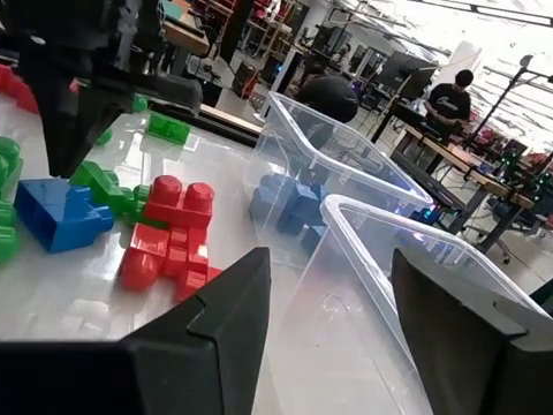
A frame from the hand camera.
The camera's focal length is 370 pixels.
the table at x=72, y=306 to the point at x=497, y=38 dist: 554 centimeters
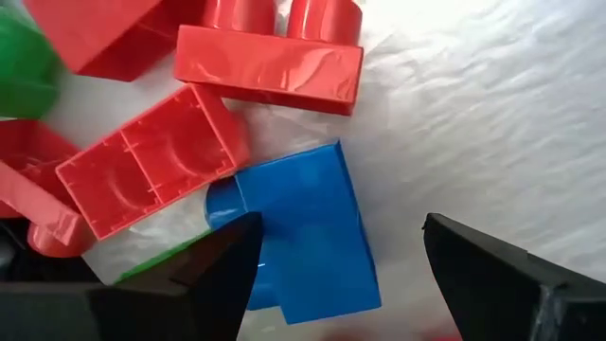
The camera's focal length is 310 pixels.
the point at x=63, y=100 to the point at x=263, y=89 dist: 11 centimeters
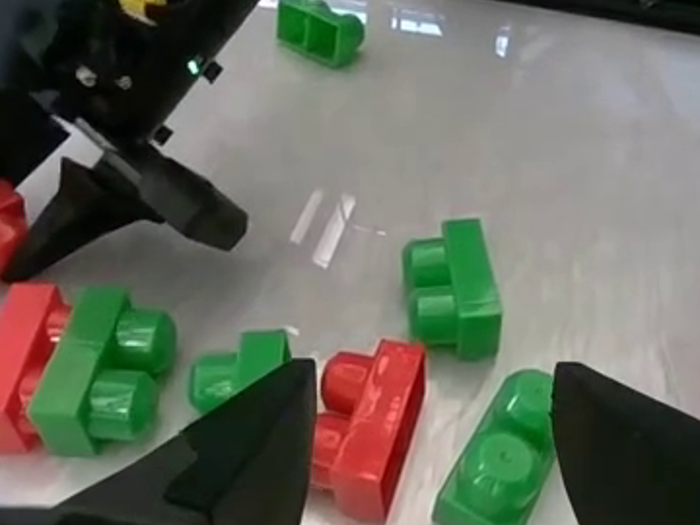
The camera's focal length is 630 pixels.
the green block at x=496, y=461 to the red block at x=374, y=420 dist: 5 centimeters
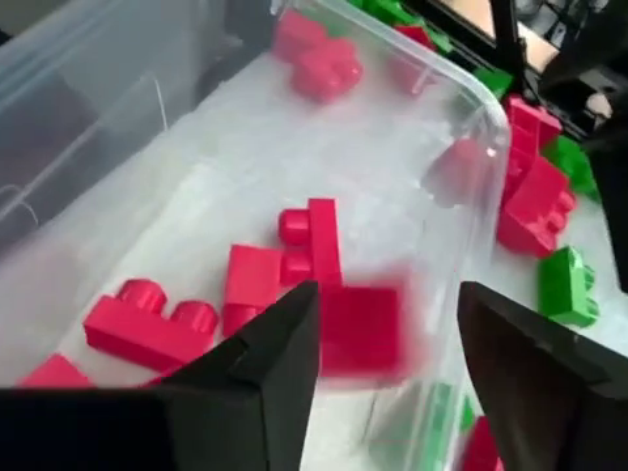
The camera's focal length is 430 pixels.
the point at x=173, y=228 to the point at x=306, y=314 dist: 23 centimeters
